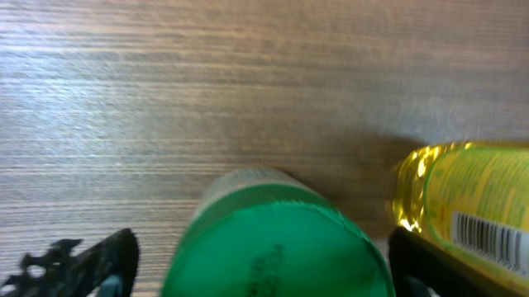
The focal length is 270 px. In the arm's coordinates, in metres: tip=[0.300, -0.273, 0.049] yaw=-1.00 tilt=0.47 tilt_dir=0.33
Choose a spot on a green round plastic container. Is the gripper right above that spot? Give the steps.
Green round plastic container: pixel (270, 244)
Where the gripper would land: (262, 243)
Offset right in the picture ≈ 0.000 m
Offset up in the picture ≈ 0.009 m
Picture right, in the arm's axes = (cos(yaw), sin(yaw)) = (cos(-1.00), sin(-1.00)) = (0.540, -0.841)
Picture up, in the arm's axes = (-sin(yaw), cos(yaw)) = (0.841, 0.540)
Move = offset right × picture right + offset up × picture up = 0.000 × (0.540, -0.841) + 0.009 × (0.841, 0.540) = (0.008, 0.005) m
Goal = tip + move = (0.300, -0.273) + (0.008, 0.005) = (0.308, -0.268) m
Distance to move = √(0.008² + 0.005²) = 0.009 m
Lined up (within 0.02 m)? 0.009 < 0.02, so yes
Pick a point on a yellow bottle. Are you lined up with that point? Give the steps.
Yellow bottle: pixel (459, 205)
Where the gripper would land: (262, 243)
Offset right in the picture ≈ 0.085 m
Offset up in the picture ≈ 0.011 m
Picture right, in the arm's axes = (cos(yaw), sin(yaw)) = (cos(-1.00), sin(-1.00)) = (0.540, -0.841)
Picture up, in the arm's axes = (-sin(yaw), cos(yaw)) = (0.841, 0.540)
Move = offset right × picture right + offset up × picture up = 0.085 × (0.540, -0.841) + 0.011 × (0.841, 0.540) = (0.055, -0.066) m
Goal = tip + move = (0.300, -0.273) + (0.055, -0.066) = (0.355, -0.339) m
Distance to move = √(0.055² + (-0.066)²) = 0.086 m
Lined up (within 0.02 m)? 0.086 ≥ 0.02, so no
